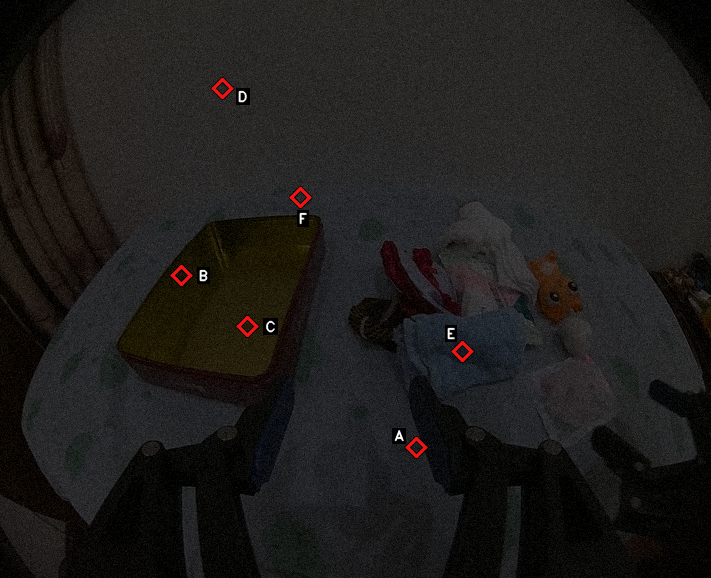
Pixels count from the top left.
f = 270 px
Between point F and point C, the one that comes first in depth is point C.
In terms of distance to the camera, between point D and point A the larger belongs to point D.
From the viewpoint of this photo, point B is 294 millimetres away.
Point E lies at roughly 201 millimetres from the camera.
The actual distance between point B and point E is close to 322 millimetres.
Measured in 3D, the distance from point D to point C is 443 millimetres.
